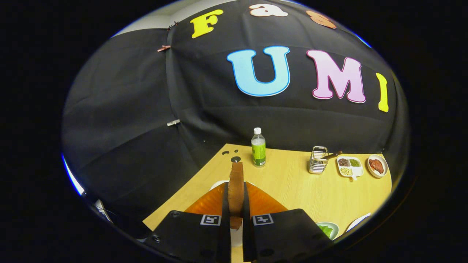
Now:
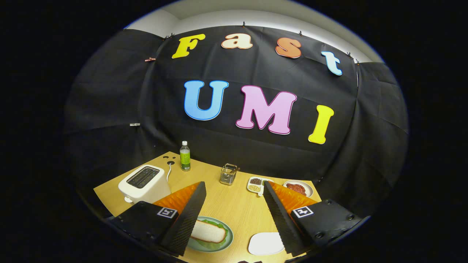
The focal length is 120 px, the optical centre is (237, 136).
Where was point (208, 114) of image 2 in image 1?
[274, 87]
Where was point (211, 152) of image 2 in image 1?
[286, 136]
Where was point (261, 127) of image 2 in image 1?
[340, 96]
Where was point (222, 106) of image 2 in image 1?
[290, 74]
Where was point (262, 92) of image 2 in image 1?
[330, 57]
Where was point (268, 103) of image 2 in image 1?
[341, 69]
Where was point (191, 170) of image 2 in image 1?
[266, 164]
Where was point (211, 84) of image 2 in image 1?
[266, 51]
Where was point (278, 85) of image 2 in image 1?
[339, 51]
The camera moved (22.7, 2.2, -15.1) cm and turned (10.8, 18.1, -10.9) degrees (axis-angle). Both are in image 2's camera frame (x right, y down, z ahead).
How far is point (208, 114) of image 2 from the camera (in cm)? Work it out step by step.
In image 1: (274, 87)
Lens distortion: too large to triangulate
Estimated depth: about 74.6 cm
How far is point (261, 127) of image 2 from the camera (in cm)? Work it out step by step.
In image 1: (340, 96)
Lens distortion: too large to triangulate
Estimated depth: about 71.2 cm
